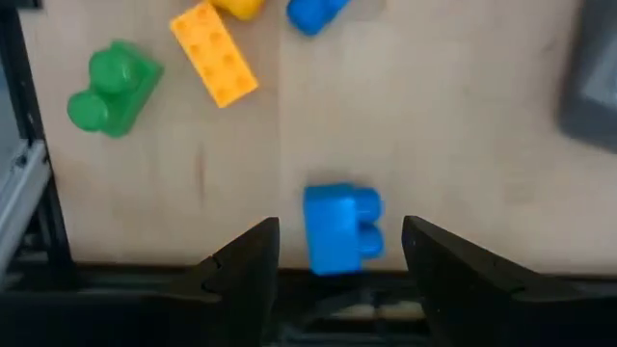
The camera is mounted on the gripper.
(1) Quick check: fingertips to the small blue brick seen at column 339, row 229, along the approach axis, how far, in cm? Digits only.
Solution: 10.1
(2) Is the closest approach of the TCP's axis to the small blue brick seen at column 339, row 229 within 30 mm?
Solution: nope
